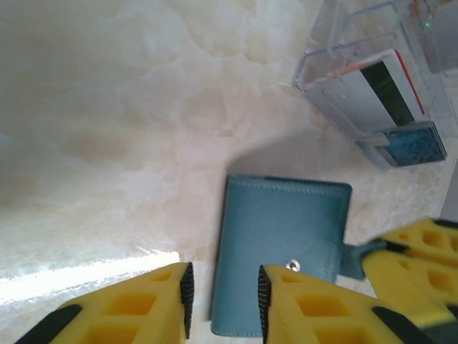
1. Distance, please: fingertips to the teal card at (415, 143). Tell me briefly.
approx 9.3 inches
